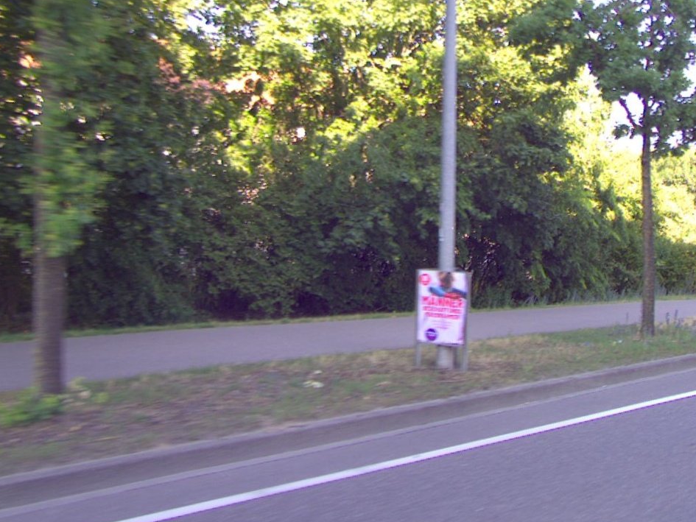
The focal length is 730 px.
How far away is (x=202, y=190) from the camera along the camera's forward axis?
654 inches

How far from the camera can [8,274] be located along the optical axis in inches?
653

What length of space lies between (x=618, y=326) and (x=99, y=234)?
35.0 feet

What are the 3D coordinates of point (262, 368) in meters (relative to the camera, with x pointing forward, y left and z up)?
(8.36, 0.97, -1.18)

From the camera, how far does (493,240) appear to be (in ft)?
79.3

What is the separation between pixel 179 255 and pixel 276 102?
236 inches

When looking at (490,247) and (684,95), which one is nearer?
(684,95)

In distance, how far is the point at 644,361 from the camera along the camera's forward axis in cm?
931

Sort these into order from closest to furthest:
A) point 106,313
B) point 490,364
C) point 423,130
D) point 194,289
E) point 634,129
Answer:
point 490,364
point 634,129
point 106,313
point 423,130
point 194,289

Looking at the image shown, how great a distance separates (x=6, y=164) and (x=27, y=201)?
0.56 meters

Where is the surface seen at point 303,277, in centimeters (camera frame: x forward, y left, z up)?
(1718, 104, -37)

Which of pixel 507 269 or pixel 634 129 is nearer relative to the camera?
pixel 634 129

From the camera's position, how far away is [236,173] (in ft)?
57.4

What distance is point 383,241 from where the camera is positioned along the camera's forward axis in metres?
16.4

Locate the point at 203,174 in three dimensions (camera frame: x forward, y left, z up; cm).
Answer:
(1633, 320, 187)

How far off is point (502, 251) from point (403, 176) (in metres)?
8.32

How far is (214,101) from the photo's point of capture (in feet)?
63.7

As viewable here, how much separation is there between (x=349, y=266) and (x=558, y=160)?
618 centimetres

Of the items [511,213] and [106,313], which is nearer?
[106,313]

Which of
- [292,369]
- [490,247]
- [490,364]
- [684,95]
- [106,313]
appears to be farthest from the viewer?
[490,247]

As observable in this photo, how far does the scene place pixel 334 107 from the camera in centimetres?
2024

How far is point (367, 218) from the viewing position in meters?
15.7

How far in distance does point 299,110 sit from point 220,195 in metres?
4.18
